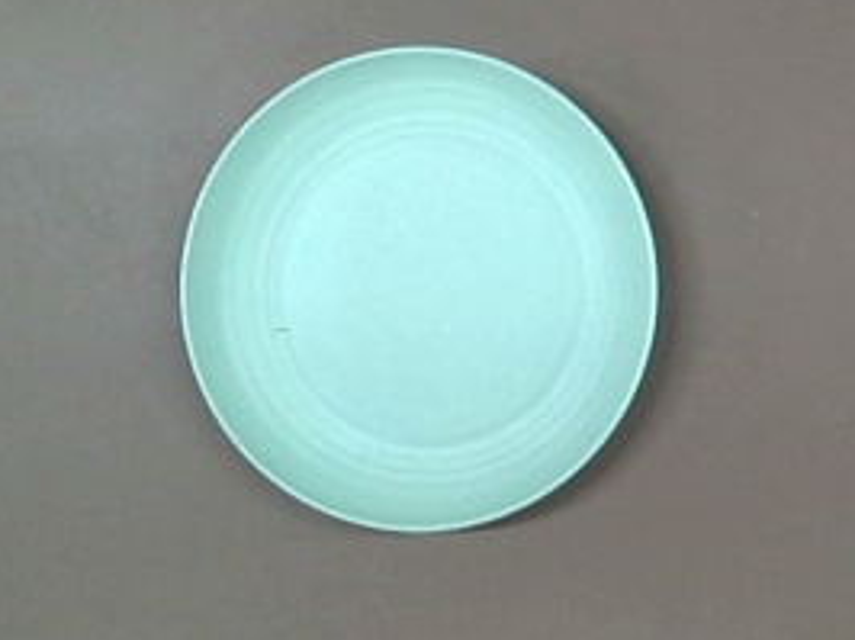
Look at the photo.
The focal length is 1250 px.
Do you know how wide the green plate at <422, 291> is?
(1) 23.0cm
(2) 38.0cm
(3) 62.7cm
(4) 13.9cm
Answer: (1) 23.0cm
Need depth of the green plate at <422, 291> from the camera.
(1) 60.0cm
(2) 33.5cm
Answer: (1) 60.0cm
